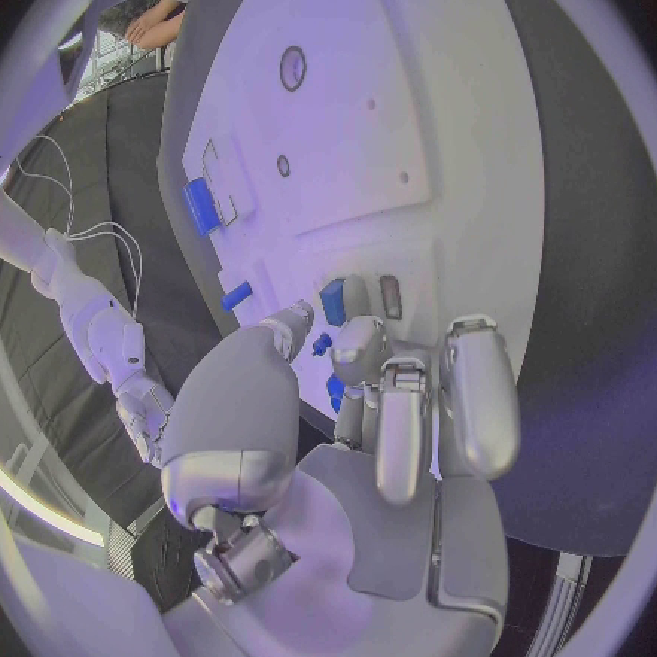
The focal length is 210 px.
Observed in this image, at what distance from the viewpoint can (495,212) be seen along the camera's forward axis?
6.3cm

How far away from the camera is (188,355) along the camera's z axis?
3.328ft

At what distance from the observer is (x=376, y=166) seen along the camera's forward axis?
0.082m

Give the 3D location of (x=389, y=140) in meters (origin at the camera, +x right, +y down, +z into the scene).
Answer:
(0.027, -0.066, 0.072)

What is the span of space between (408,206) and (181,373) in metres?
1.331

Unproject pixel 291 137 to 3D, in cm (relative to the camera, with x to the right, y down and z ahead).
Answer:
(-2.3, -9.4, 10.2)

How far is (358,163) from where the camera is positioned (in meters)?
0.086

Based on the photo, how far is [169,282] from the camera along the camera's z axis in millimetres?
831

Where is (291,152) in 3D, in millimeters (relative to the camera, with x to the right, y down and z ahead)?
(-23, -89, 108)

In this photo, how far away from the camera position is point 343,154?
0.089 m

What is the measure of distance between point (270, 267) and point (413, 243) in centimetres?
15.3

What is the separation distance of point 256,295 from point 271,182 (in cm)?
12.6

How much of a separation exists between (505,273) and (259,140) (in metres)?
0.171

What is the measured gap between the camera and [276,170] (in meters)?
0.123

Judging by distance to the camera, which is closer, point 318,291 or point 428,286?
point 428,286

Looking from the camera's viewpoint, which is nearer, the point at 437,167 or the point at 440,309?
the point at 437,167

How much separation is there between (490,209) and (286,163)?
11.7 centimetres

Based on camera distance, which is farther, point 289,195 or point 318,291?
point 318,291

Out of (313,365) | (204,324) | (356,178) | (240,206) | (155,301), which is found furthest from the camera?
(204,324)

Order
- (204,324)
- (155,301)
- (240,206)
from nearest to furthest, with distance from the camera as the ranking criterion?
(240,206)
(155,301)
(204,324)

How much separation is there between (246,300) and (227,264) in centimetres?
6.8

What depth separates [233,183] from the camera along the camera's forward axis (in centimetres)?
15.2

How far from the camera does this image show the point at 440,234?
84 mm
